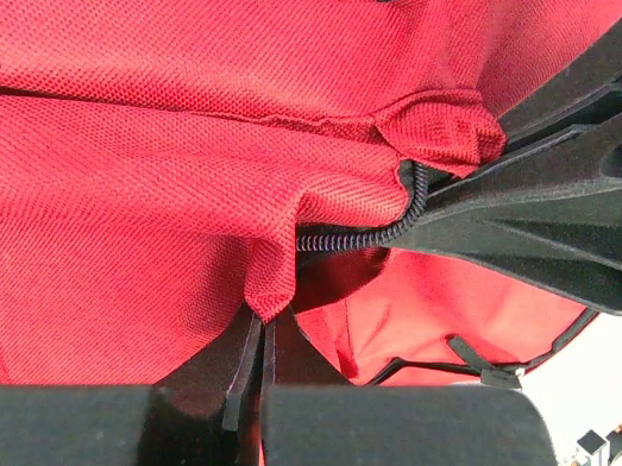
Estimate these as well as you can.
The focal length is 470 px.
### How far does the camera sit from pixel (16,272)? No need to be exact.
approximately 14cm

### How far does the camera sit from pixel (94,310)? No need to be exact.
approximately 15cm

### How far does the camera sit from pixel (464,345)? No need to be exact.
approximately 31cm

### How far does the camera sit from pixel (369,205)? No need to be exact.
approximately 12cm

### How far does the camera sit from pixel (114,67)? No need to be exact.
approximately 11cm

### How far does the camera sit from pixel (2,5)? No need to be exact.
approximately 10cm

